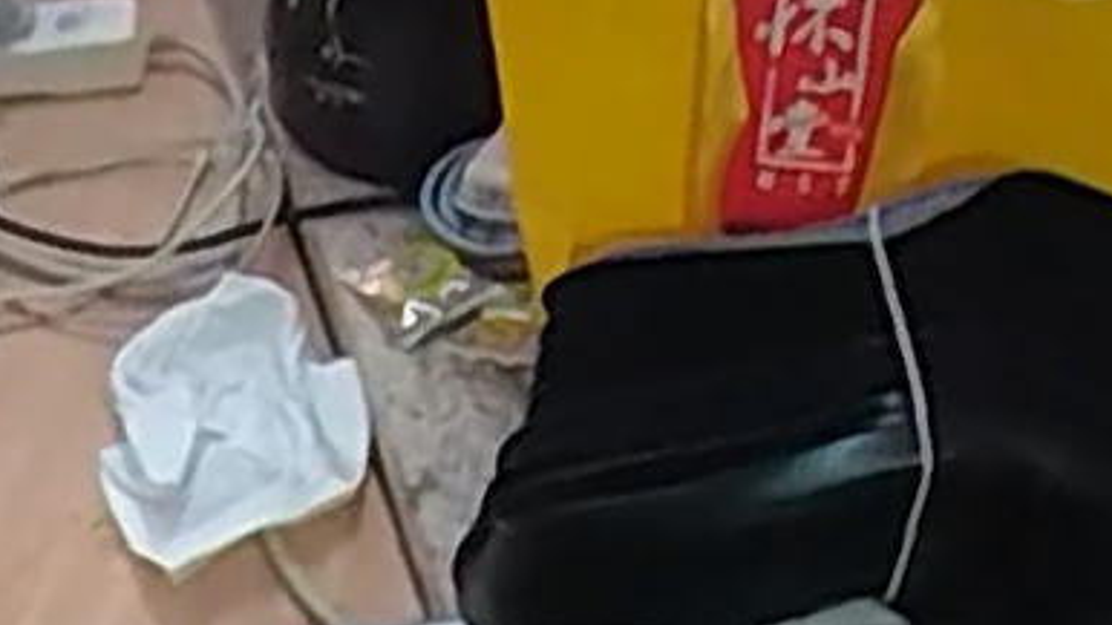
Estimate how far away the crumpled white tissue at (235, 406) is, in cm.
79.5
